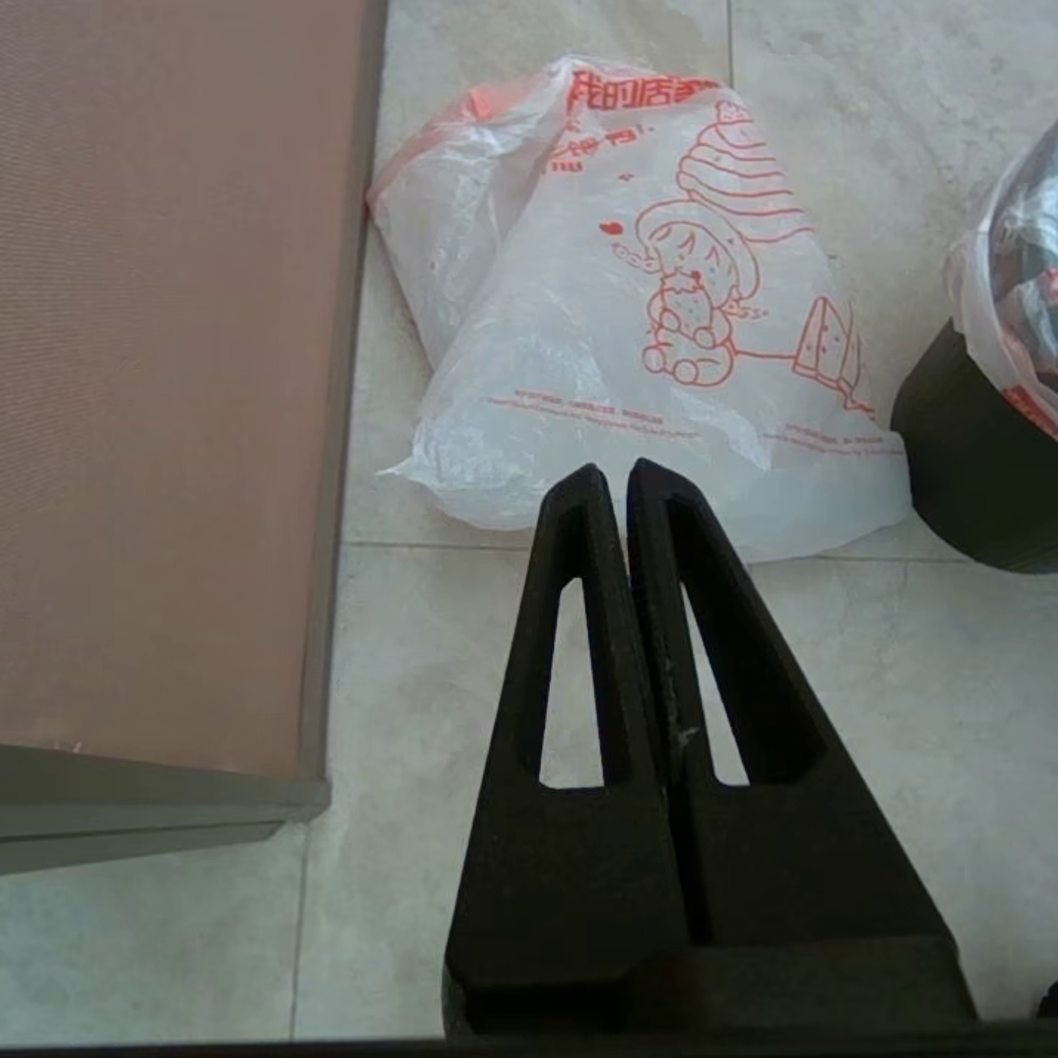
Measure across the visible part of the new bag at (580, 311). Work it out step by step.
Actual span ≈ 31.2 cm
Opposite edges: (413, 317), (849, 302)
Apparent span = √((849 − 413)² + (317 − 302)²) = 436 px
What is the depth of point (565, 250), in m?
0.630
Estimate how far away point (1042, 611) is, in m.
0.705
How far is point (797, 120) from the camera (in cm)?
85.4
